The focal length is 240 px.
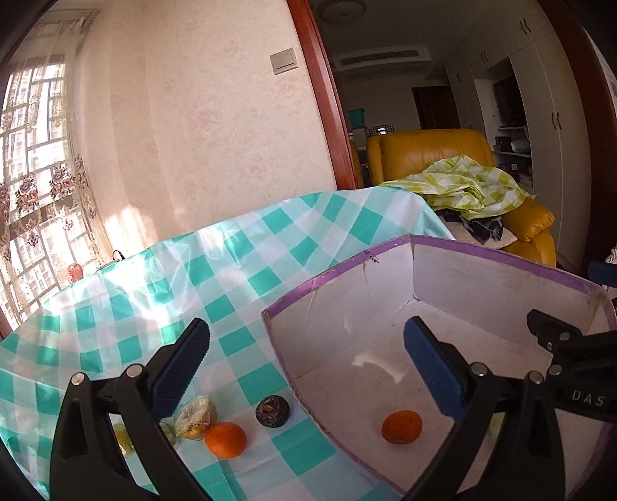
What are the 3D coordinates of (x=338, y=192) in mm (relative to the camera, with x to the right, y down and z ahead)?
(68, -134, 510)

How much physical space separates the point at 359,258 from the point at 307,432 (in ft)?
0.724

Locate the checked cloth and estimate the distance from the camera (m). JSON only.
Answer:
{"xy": [154, 278], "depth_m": 0.458}

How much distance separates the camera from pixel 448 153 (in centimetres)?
108.2

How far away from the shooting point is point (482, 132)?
2132 millimetres

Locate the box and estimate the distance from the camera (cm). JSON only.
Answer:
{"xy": [319, 285], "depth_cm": 27.5}

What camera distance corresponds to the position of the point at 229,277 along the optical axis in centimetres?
51.3

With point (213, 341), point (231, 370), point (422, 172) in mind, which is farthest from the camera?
point (422, 172)

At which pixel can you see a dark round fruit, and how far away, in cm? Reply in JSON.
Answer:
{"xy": [272, 411], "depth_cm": 21.3}

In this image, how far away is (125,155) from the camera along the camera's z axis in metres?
0.724

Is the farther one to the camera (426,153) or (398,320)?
(426,153)

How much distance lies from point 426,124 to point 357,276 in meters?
4.844

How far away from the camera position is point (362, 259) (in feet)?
1.004

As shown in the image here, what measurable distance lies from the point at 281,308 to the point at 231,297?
10.80 inches

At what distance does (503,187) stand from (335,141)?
0.881 metres

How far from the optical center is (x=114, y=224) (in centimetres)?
84.9

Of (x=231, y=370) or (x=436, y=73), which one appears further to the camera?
(x=436, y=73)

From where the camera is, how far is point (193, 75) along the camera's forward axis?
2.296 ft

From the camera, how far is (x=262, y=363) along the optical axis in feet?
1.033

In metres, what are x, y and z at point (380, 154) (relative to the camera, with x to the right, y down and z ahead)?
(0.442, -0.604, 1.314)

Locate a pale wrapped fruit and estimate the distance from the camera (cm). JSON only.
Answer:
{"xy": [194, 417], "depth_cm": 18.8}
